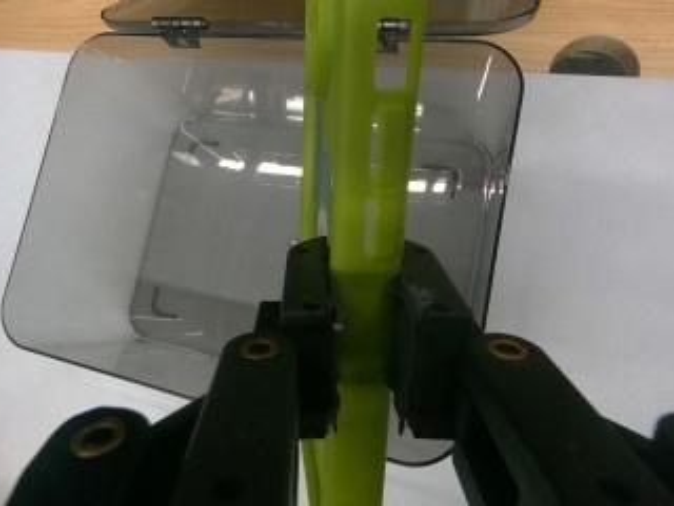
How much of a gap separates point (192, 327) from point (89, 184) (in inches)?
4.40

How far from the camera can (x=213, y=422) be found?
5.6 centimetres

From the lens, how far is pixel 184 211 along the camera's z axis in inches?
12.60

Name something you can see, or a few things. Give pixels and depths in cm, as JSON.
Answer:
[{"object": "small round fitting", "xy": [595, 55], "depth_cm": 29.5}, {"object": "open bin", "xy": [76, 211], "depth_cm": 25.8}]

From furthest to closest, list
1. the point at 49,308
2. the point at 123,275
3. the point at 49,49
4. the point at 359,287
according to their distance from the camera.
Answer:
1. the point at 49,49
2. the point at 123,275
3. the point at 49,308
4. the point at 359,287

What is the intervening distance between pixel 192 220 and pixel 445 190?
0.171m

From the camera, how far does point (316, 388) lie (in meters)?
0.079

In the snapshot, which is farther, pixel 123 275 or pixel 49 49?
pixel 49 49

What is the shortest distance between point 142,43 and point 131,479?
0.248 meters

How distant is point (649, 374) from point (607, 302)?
4.0 centimetres

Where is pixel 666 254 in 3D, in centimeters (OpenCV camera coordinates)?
(17.5, 0.1, 25.2)

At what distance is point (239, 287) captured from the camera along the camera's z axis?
0.301m

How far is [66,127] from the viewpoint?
0.240 metres

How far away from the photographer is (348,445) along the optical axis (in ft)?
0.315

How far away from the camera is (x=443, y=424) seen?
8.0 cm

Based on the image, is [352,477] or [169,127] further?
[169,127]

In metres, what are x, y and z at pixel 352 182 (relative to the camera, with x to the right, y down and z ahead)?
(0.003, -0.013, 0.084)

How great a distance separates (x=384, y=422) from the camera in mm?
95
